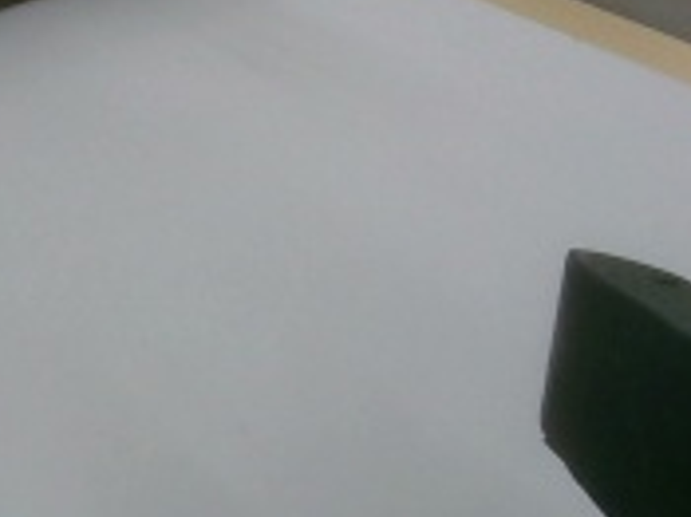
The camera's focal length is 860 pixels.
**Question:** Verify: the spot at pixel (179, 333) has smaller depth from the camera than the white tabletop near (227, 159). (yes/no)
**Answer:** Yes

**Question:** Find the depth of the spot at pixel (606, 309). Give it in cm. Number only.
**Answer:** 9.9

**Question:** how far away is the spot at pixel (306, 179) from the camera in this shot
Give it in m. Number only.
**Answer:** 0.333

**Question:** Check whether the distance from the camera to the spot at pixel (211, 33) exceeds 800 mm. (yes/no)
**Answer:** No

